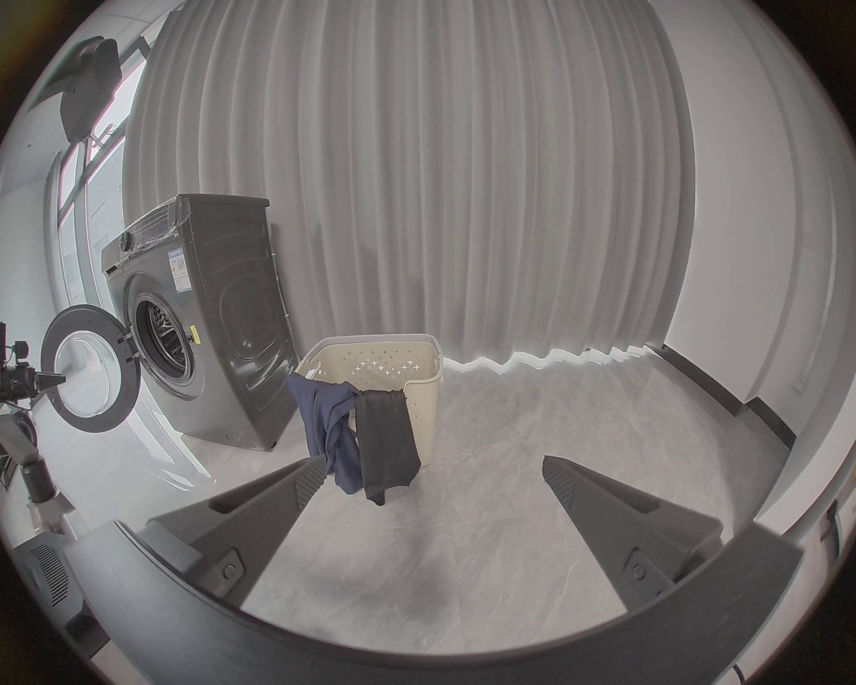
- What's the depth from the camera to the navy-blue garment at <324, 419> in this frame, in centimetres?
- 48.5 cm
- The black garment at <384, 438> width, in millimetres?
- 139 mm
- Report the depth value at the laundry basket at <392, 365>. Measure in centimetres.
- 76.6 cm
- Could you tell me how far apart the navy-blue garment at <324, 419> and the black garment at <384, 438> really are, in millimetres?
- 146 mm
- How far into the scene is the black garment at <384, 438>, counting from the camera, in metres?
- 0.519 m
